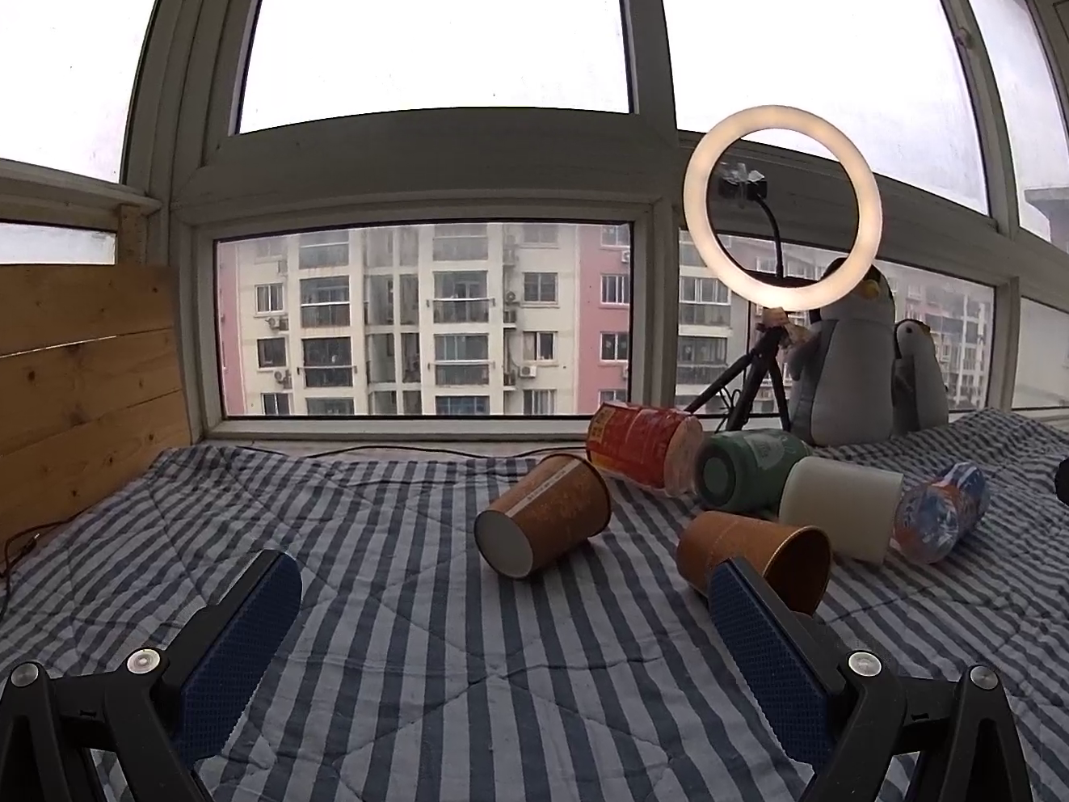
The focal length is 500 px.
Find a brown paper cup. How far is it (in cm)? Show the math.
Position in the image: (559, 504)
Opposite edges: (481, 552), (601, 477)
Apparent span = sqrt((601 - 481)^2 + (552 - 477)^2) = 142 px
Physical span: about 10.3 cm
Depth = focal length * physical span / apparent span = 500 * 10.3 / 142 = 36.3 cm
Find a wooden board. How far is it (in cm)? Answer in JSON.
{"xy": [83, 369], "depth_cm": 42.3}
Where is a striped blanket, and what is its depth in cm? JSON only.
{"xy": [564, 737], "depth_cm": 19.0}
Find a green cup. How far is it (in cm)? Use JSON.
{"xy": [743, 470], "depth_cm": 40.0}
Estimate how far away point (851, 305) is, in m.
0.59
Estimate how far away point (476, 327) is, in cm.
72.3
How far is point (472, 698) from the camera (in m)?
0.22
